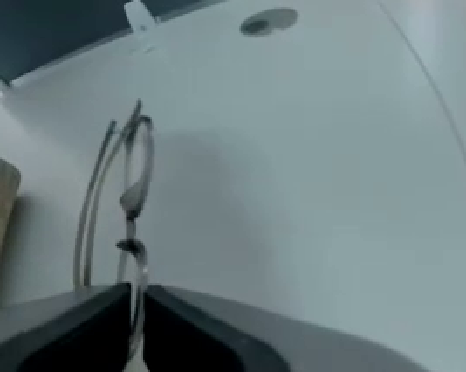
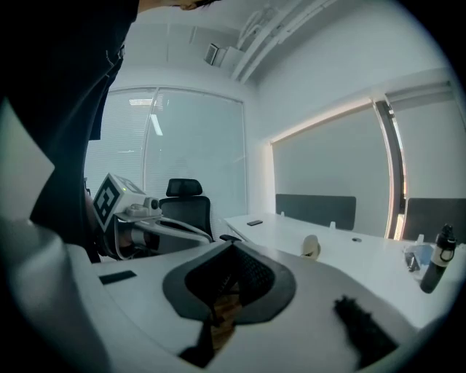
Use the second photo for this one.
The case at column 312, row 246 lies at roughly 39.6 cm from the camera.
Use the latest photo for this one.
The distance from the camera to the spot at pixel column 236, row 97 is 128.8 cm.
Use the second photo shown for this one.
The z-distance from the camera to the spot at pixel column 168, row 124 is 96.9 cm.
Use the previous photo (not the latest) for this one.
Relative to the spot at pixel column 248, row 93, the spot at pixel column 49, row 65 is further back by 24.3 cm.
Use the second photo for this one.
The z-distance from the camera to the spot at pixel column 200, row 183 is 110.6 cm.
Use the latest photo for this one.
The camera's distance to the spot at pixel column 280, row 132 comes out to 116.1 cm.
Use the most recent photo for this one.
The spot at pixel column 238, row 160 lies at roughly 130.0 cm from the camera.
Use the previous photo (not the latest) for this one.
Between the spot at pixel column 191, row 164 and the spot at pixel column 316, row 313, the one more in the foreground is the spot at pixel column 316, row 313.
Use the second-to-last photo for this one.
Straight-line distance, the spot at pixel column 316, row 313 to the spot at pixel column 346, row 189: 6.5 cm.
